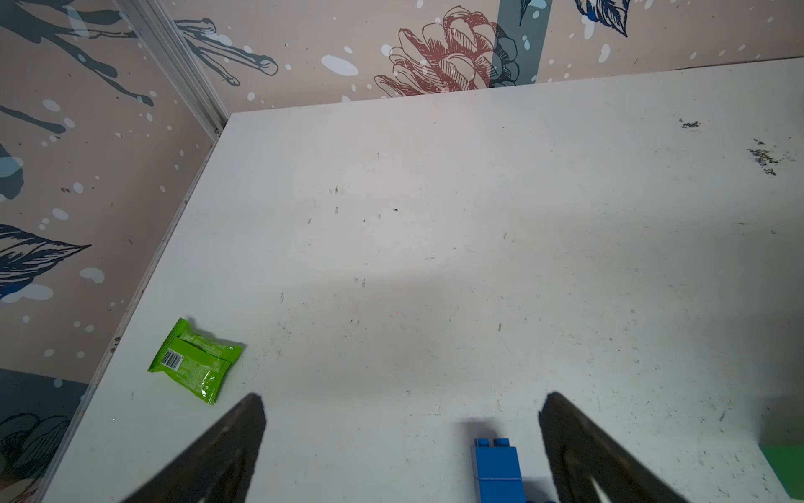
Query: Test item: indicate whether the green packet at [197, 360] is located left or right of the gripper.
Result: Left
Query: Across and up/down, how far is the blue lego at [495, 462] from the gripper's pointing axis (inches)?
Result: 2.8 in to the right and 5.7 in down
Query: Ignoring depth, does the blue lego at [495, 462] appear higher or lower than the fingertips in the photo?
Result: Lower
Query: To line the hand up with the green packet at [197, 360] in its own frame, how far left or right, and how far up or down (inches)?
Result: 8.2 in to the left and 5.6 in down
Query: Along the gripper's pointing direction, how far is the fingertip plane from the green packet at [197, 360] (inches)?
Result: About 5.8 in
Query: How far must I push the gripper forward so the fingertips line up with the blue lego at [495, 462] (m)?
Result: About 0.059 m
